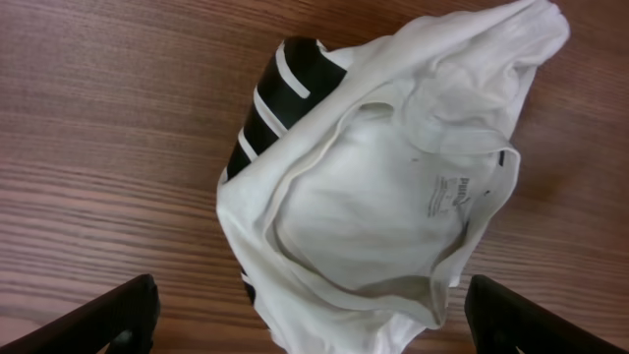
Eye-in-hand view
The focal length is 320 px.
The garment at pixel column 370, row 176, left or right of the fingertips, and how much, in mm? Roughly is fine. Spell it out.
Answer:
right thirty-four millimetres
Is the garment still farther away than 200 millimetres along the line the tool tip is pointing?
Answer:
no
